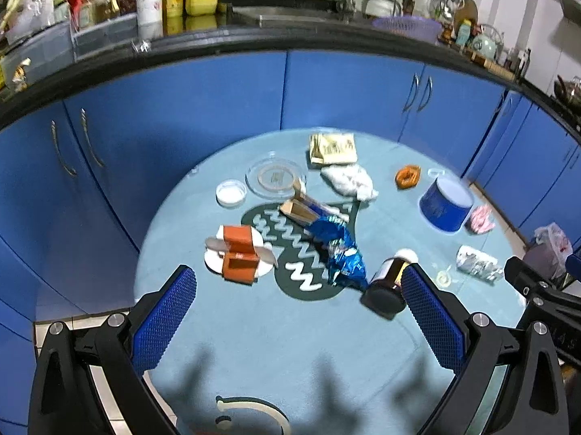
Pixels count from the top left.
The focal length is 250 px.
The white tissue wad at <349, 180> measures 6.6 centimeters across.
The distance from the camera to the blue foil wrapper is 24.0 centimeters.
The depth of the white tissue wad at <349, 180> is 34.0 centimeters.
